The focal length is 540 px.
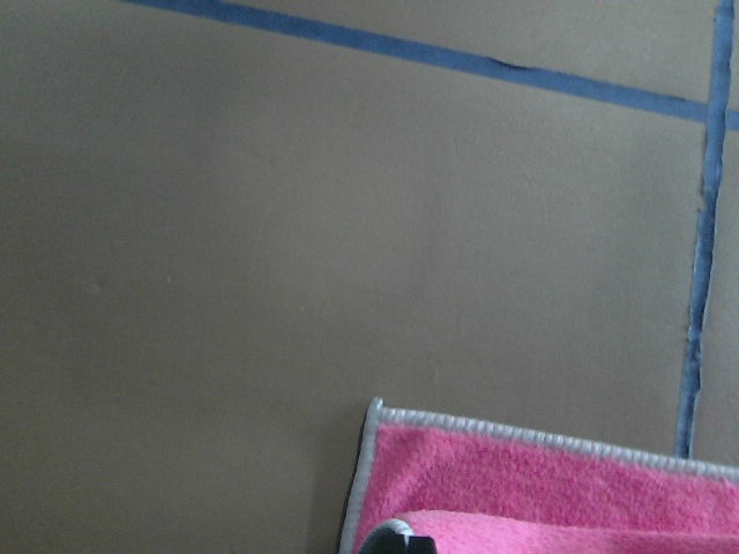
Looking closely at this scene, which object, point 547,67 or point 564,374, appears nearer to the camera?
point 564,374

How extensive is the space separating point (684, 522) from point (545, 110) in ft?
0.626

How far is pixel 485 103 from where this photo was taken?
0.254 metres

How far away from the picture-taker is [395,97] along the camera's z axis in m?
0.253

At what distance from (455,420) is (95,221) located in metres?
0.180

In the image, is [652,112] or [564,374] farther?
[652,112]

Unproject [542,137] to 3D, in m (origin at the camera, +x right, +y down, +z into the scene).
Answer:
(0.081, -0.067, 0.253)

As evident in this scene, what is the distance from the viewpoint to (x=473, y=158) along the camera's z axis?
0.818 feet

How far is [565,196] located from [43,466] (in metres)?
0.254

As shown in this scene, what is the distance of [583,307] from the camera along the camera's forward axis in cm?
23.9

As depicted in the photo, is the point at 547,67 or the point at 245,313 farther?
the point at 547,67

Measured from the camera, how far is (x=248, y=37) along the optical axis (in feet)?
0.837

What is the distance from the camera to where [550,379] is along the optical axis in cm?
23.3

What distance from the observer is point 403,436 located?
0.224 metres

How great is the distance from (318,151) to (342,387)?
0.107m

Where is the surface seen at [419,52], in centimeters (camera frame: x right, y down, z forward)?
(2.4, -10.9, 25.7)

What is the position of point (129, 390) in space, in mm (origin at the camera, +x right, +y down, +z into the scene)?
(-101, 47, 227)

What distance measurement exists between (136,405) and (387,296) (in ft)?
0.380

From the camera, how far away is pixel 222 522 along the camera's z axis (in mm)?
220

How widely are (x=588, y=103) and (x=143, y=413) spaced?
0.807 feet

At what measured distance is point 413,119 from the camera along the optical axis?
0.825 feet
